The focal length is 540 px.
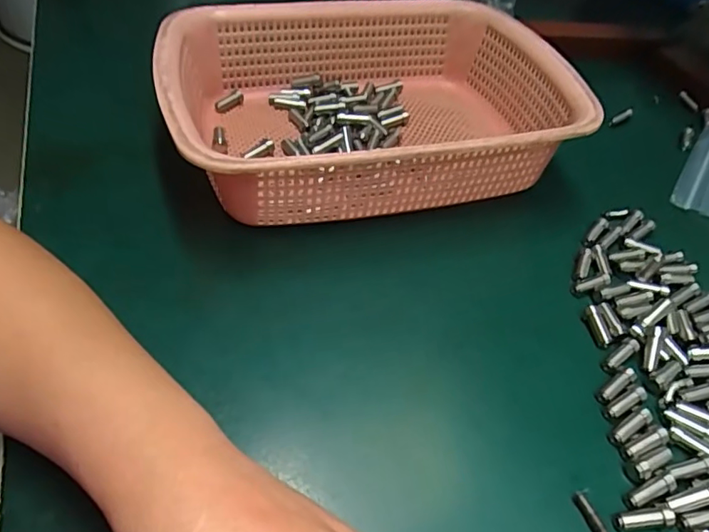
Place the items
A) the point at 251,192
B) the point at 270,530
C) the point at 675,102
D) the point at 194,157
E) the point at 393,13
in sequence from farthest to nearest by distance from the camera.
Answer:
the point at 675,102 > the point at 393,13 > the point at 251,192 > the point at 194,157 > the point at 270,530

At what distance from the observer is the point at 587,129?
0.36 meters

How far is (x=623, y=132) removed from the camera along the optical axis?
1.684 feet

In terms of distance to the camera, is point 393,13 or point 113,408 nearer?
point 113,408

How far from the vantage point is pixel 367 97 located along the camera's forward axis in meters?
0.49

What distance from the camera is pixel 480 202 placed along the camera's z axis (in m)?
0.41

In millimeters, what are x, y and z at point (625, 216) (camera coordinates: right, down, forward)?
(211, -39, 418)

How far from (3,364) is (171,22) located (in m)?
0.30

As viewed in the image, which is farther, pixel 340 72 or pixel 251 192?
pixel 340 72

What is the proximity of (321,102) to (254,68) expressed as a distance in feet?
0.21

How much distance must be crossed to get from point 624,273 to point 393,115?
0.752ft

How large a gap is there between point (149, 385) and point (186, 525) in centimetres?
6.1

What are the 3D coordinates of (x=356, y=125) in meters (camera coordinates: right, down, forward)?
(0.002, -0.119, 0.462)

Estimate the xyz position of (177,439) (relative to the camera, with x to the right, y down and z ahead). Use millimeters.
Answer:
(-65, 63, 197)

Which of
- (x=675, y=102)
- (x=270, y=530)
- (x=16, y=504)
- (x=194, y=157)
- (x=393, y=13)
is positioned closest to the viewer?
(x=270, y=530)

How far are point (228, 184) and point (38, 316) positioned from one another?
0.468 ft

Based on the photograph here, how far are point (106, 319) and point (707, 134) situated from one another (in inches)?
21.38

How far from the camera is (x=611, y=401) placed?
0.30 metres

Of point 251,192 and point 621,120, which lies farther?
point 621,120

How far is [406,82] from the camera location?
1.690 feet

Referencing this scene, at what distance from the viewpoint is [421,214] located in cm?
39.4

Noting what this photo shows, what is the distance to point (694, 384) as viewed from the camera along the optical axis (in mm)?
311

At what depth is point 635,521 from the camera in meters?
0.25
